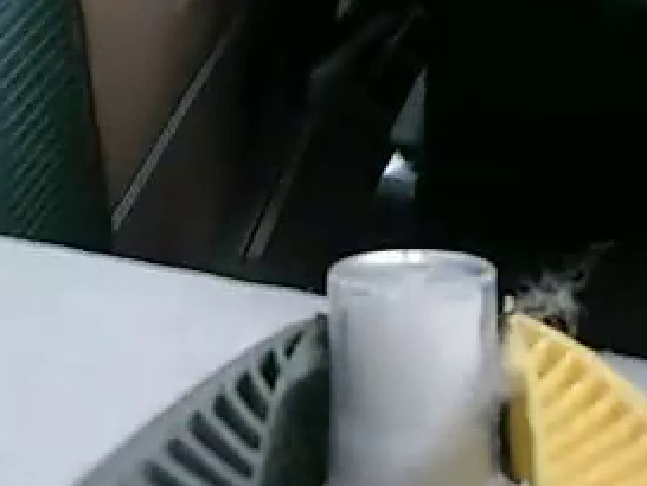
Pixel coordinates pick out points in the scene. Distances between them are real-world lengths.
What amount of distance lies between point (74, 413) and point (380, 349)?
42.6 centimetres

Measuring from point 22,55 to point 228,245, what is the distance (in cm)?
70.2

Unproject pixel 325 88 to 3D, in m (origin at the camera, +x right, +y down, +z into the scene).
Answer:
(0.003, -0.284, 1.972)

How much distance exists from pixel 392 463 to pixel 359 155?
68.70 inches

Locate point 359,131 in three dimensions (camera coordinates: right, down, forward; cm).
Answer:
(6.2, -19.8, 190.3)

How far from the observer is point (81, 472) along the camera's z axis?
50.6cm

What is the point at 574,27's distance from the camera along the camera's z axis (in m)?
0.608

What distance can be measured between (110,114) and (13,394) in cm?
75.4

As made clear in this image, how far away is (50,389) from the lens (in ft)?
1.760

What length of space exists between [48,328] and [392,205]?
1.122 feet

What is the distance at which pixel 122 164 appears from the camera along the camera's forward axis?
4.331ft

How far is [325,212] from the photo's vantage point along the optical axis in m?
1.754

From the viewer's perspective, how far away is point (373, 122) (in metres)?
1.927

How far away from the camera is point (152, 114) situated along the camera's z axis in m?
1.363

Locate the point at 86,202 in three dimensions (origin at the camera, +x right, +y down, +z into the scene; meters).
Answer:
(-0.269, -0.048, 1.262)

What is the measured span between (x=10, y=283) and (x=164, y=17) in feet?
2.621

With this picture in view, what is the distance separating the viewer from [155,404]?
0.533 meters

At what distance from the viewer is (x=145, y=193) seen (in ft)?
4.598
